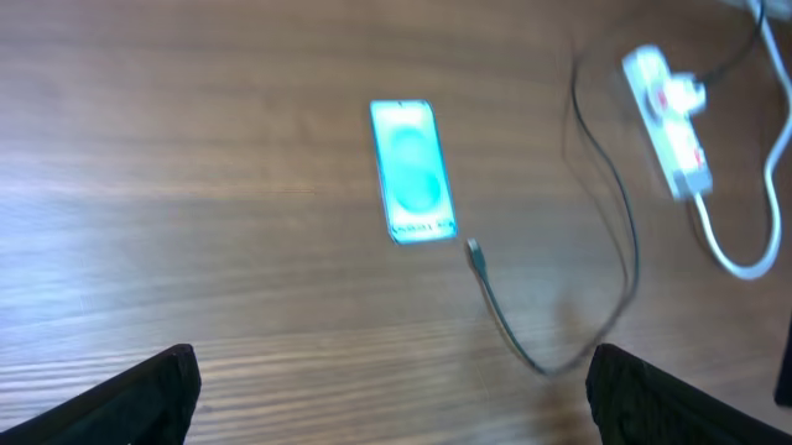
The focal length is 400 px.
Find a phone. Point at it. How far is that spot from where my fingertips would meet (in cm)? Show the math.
Where the fingertips would meet: pixel (392, 365), depth ≈ 9.5 cm
Phone: pixel (413, 178), depth ≈ 40.6 cm
Forward = object depth − fingertip depth = 40.6 − 9.5 = 31.1 cm
Right of the fingertips ≈ 1.8 cm
Down from the fingertips ≈ -7.9 cm
Distance = √(forward² + right² + down²) = √(31.1² + 1.8² + (-7.9)²) = 32.1 cm
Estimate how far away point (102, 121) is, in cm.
33.3
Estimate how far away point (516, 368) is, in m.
0.402
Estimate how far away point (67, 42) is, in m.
0.339
